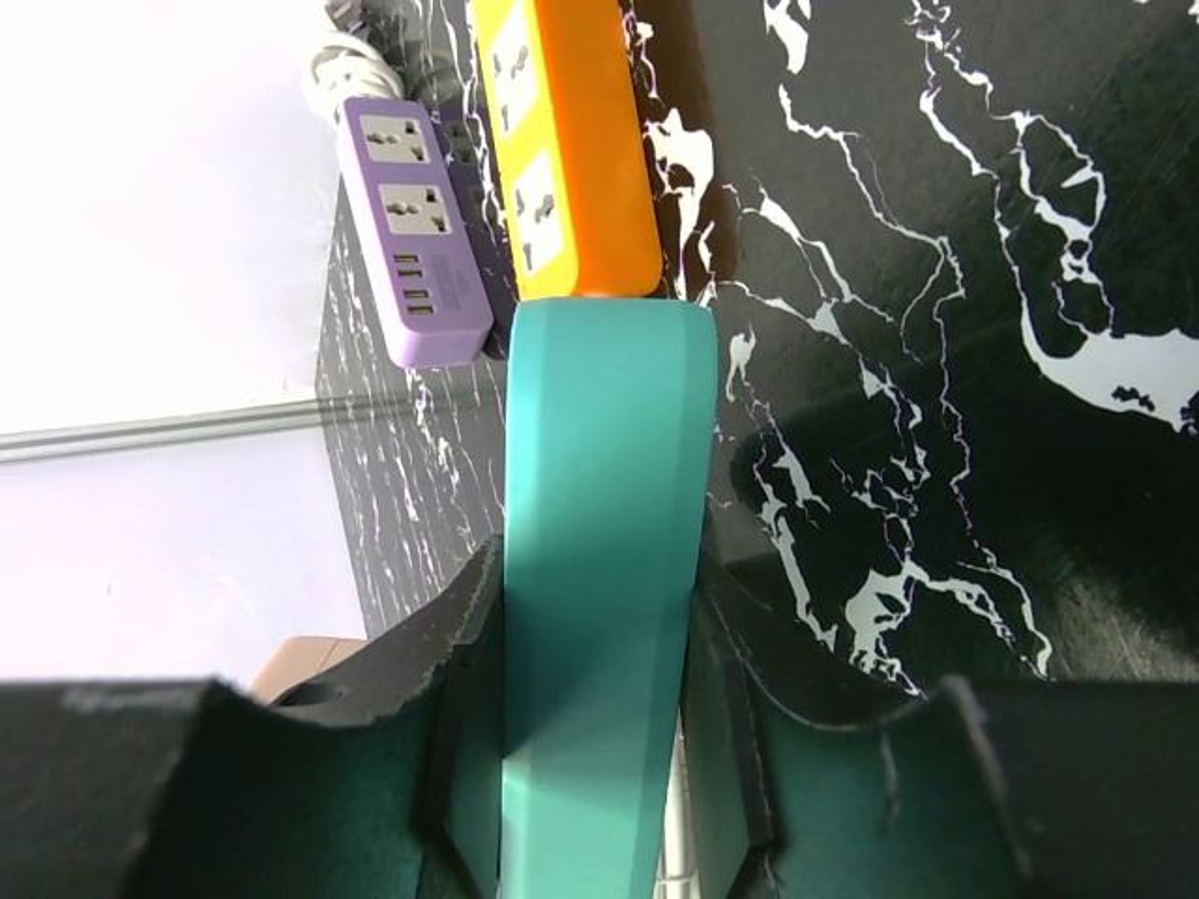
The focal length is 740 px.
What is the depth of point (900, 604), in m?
0.17
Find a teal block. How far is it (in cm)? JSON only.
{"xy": [609, 375], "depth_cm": 10.4}
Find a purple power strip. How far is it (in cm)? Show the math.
Location: (426, 285)
Endpoints: (362, 243), (462, 216)
Size in pixels = √((462 − 362)² + (243 − 216)²) = 104 px
Real size ≈ 5.4 cm
Distance from the camera = focal length × real size / size in pixels = 740 × 5.4 / 104 = 38.4 cm
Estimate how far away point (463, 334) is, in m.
0.37
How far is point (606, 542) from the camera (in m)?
0.11
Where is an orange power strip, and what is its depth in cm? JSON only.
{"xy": [555, 60], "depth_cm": 22.5}
